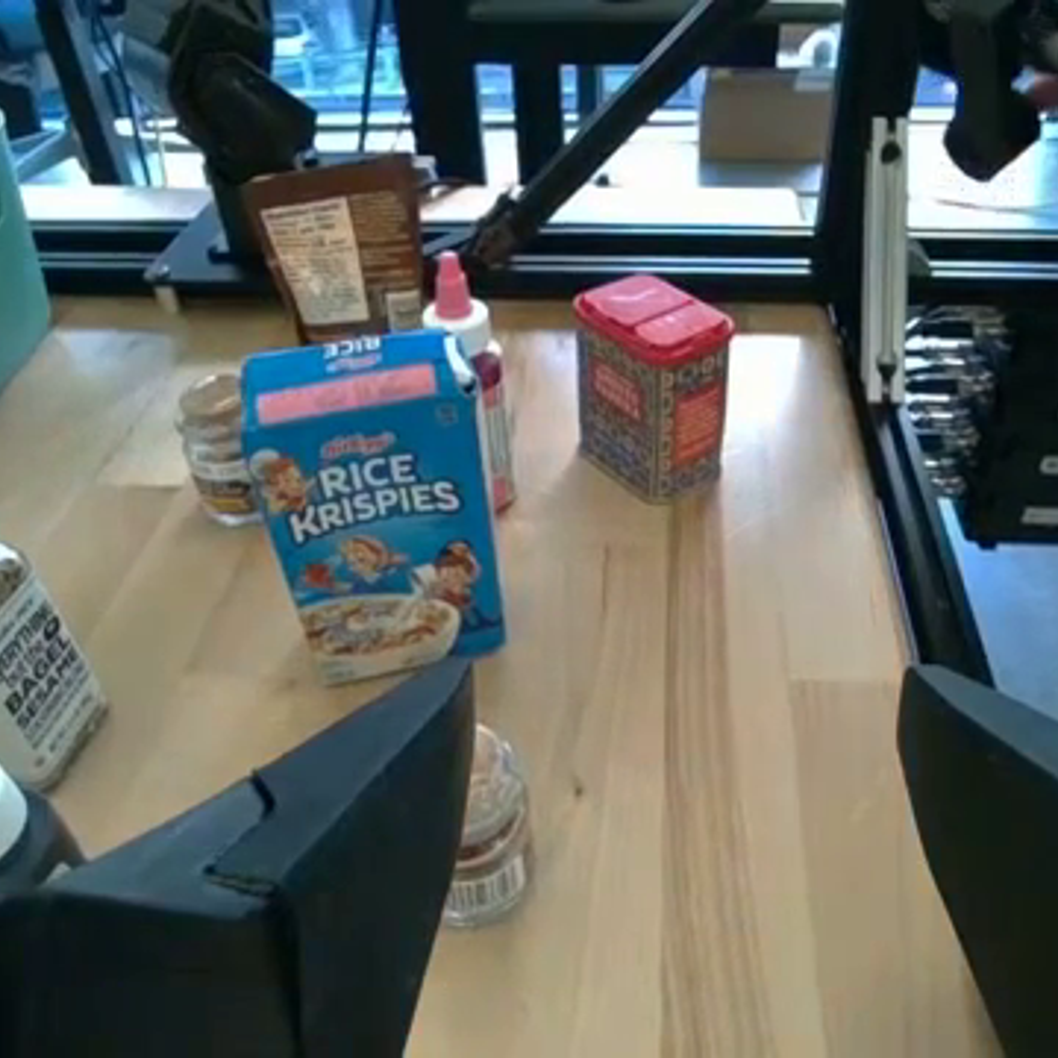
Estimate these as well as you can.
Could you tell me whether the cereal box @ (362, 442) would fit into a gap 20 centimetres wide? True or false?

True.

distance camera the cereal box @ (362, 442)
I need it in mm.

303 millimetres.

